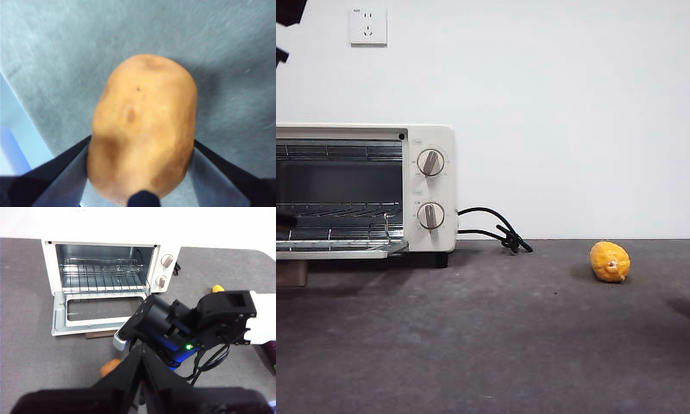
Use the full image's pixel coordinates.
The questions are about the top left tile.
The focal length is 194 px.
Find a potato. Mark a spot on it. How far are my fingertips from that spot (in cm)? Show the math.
Where the fingertips would meet: pixel (141, 140), depth: about 13.4 cm
Potato: pixel (142, 125), depth: about 8.6 cm
Ahead = object depth - fingertip depth = 8.6 - 13.4 = -4.8 cm
Right of the fingertips: about 0.1 cm
Down from the fingertips: about -1.6 cm
Straight-line distance = sqrt(ahead^2 + right^2 + down^2) = sqrt((-4.8)^2 + 0.1^2 + (-1.6)^2) = 5.1 cm
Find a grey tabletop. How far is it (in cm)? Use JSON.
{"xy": [224, 56], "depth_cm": 14.5}
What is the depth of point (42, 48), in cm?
18.0
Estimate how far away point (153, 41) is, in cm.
15.6
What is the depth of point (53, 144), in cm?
17.5
